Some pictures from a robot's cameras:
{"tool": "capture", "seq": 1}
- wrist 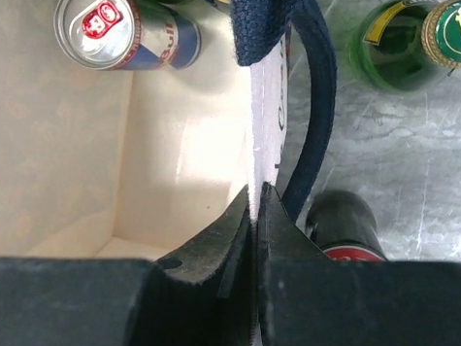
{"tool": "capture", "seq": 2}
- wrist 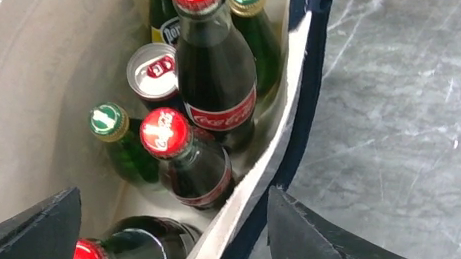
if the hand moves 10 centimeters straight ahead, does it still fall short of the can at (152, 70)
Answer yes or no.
yes
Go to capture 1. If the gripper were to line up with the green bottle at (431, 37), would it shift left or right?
right
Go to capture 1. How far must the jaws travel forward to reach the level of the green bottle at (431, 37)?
approx. 5.7 centimeters
